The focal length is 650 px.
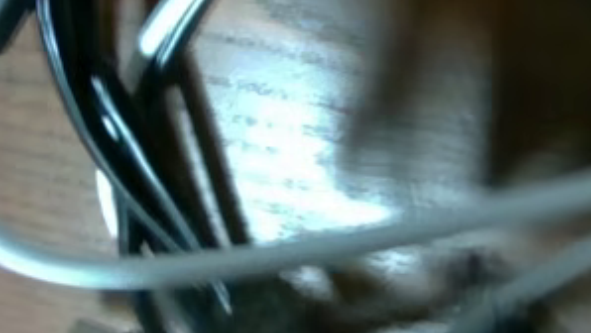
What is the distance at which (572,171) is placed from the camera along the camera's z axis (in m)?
0.103

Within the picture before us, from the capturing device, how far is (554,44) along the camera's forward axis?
0.094m

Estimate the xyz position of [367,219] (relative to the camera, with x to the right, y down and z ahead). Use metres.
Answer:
(0.013, 0.009, 0.117)

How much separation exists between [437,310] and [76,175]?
0.073 m

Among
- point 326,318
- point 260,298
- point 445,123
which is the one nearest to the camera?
point 260,298

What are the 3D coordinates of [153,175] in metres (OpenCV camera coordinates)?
(-0.024, 0.001, 0.114)

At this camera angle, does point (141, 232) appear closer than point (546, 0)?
No

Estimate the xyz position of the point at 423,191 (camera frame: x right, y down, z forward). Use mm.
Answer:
(22, 4, 112)

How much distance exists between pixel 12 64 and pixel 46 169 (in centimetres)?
2.1

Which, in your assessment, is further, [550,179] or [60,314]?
[60,314]

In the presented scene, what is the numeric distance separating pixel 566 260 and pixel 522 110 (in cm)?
2.7

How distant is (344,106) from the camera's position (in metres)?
0.108

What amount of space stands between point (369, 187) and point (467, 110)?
0.022 meters

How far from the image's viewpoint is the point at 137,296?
0.127 meters

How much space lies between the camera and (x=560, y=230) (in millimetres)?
108

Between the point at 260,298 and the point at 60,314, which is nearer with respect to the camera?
the point at 260,298

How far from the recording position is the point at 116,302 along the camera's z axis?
0.465 ft

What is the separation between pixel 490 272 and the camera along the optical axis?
0.379 ft

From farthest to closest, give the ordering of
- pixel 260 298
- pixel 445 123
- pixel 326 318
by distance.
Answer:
pixel 326 318, pixel 445 123, pixel 260 298

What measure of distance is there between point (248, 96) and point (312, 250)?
0.099 feet

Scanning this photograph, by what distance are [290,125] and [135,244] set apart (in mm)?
38

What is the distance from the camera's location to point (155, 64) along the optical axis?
112mm

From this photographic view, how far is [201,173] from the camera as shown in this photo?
121 mm
